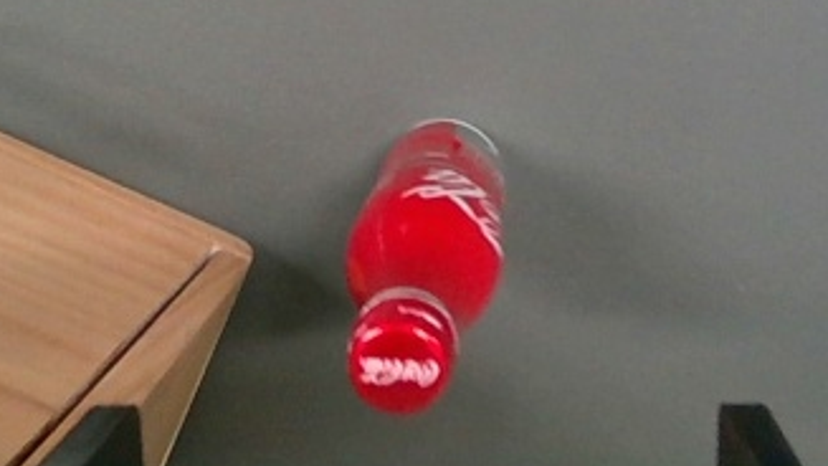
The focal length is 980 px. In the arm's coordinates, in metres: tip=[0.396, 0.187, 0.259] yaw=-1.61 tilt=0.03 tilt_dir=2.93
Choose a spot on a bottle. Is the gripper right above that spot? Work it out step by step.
Bottle: pixel (426, 239)
Going straight down, the gripper lands at: (463, 112)
Gap right in the image ≈ -0.009 m
Gap up in the image ≈ -0.018 m
Image right, in the arm's axes = (cos(yaw), sin(yaw)) = (cos(-1.61), sin(-1.61)) = (-0.039, -0.999)
Image up, in the arm's axes = (-sin(yaw), cos(yaw)) = (0.999, -0.039)
Move = gap right × image right + gap up × image up = -0.009 × (-0.039, -0.999) + (-0.018) × (0.999, -0.039) = (-0.018, 0.010) m
New position = tip + move = (0.396, 0.187) + (-0.018, 0.010) = (0.378, 0.197) m
Length of the move = √((-0.018)² + 0.010²) = 0.021 m
Lined up (within 0.02 m)? 0.021 ≥ 0.02, so no
